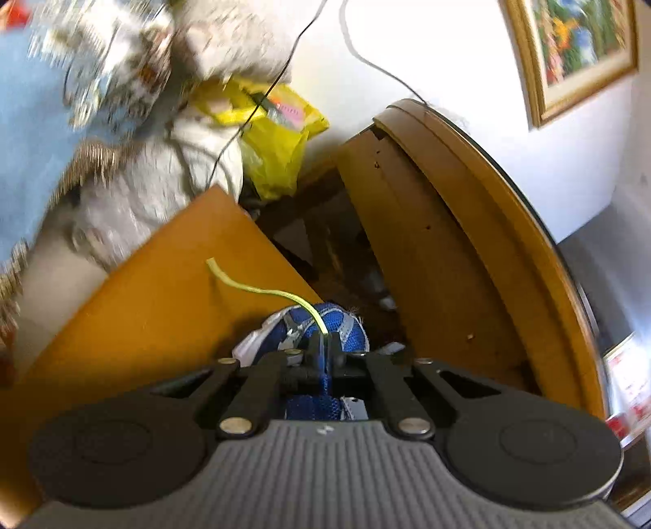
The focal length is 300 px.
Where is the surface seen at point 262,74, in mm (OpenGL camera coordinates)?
(-104, 309, -415)

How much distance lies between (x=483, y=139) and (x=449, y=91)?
0.297 metres

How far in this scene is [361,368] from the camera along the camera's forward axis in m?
0.103

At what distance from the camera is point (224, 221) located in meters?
0.288

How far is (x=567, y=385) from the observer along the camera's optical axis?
24.4cm

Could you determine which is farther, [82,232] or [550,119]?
[550,119]

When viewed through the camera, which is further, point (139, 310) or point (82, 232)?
point (82, 232)

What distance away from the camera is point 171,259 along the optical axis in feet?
0.655

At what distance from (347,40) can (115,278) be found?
2.776 feet

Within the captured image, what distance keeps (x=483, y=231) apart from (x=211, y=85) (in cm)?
54.6

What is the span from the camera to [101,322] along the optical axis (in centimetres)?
12.7

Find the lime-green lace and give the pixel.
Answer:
(261, 290)

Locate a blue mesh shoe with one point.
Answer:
(348,333)

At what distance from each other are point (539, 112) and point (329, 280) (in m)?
1.157

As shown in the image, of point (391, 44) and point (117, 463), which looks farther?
point (391, 44)

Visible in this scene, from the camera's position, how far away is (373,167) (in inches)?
25.55

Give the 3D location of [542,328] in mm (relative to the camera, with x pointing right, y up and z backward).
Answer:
(237, -70, -267)

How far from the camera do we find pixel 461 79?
82.4 centimetres

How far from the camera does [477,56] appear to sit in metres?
0.758
